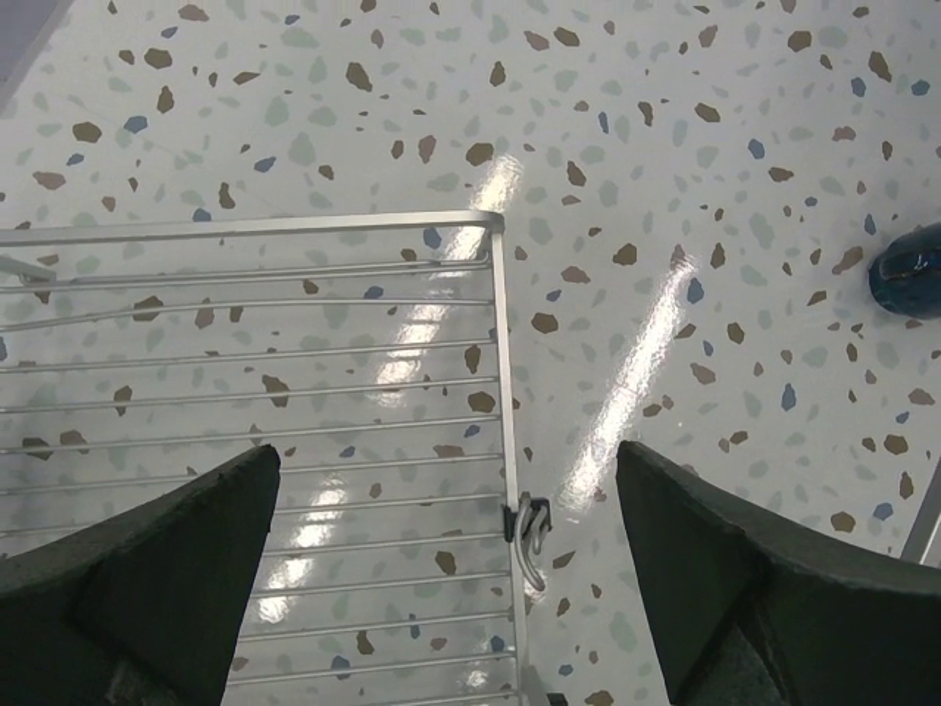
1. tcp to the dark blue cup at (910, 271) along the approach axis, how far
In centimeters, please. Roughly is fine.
Around 21 cm
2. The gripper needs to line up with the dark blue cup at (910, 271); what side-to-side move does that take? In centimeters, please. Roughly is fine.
Right: 30 cm
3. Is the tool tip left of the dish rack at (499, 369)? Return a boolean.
True
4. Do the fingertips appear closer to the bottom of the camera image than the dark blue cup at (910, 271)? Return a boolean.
True
